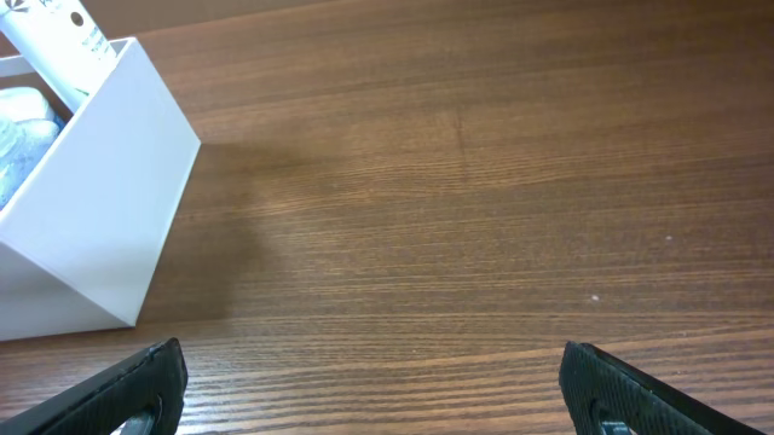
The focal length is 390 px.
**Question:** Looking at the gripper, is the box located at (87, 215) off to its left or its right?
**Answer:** Left.

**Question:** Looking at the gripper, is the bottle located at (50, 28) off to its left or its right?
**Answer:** Left.

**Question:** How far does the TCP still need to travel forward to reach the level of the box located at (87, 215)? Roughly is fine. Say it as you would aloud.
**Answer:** Five inches.

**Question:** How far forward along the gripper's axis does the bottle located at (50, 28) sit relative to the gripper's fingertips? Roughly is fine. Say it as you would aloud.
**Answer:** Seven inches.

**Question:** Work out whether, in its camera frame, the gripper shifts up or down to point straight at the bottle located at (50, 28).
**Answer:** Up.

